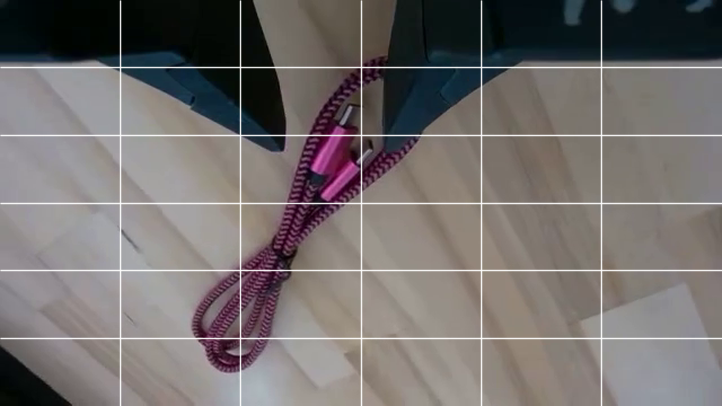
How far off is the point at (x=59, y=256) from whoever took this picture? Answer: 15.9 cm.
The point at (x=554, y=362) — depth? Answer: 15.7 cm.
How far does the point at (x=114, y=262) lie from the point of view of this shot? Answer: 15.7 cm.
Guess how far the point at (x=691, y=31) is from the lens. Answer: 3.4 cm.
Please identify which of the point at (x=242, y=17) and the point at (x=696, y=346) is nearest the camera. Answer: The point at (x=242, y=17).
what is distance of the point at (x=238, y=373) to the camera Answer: 17.7 cm.
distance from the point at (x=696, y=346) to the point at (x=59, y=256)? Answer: 27.3 cm.
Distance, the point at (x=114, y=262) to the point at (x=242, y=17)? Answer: 13.2 cm.
